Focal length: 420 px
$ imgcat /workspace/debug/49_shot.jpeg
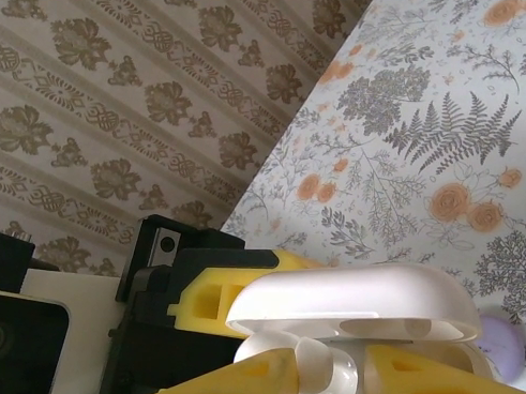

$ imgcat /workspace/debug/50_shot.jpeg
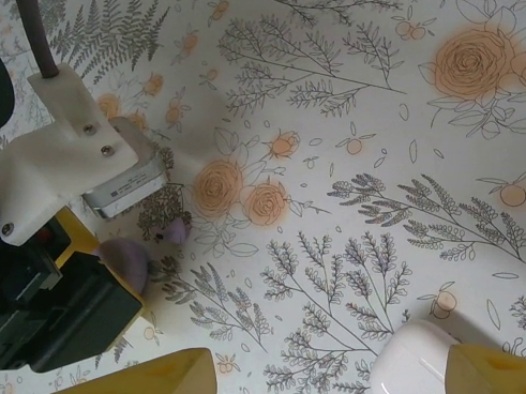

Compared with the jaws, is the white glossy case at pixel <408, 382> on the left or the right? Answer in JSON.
{"estimate": "right"}
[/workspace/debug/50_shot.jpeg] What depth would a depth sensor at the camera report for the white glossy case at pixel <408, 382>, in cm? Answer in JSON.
{"estimate_cm": 18.2}
